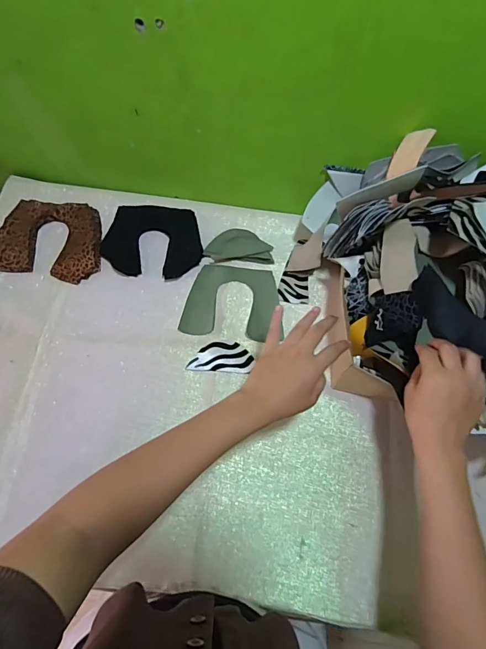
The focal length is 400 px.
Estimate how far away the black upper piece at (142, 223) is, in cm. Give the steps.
Opposite edges: (100, 246), (202, 246)
Real span ≈ 17.1 cm
Span in pixels = 202 - 100 = 102 px
Distance = focal length · real span / span in pixels = 400 · 17.1 / 102 = 67.1 cm
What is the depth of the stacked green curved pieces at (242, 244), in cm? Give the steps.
Opposite edges: (205, 247), (272, 249)
Real span ≈ 11.3 cm
Span in pixels = √((272 - 205)² + (249 - 247)²) = 67 px
Distance = focal length · real span / span in pixels = 400 · 11.3 / 67 = 67.5 cm
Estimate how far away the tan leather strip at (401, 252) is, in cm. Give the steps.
Opposite edges: (396, 221), (400, 292)
Real span ≈ 9.0 cm
Span in pixels = √((400 - 396)² + (292 - 221)²) = 71 px
Distance = focal length · real span / span in pixels = 400 · 9.0 / 71 = 50.7 cm
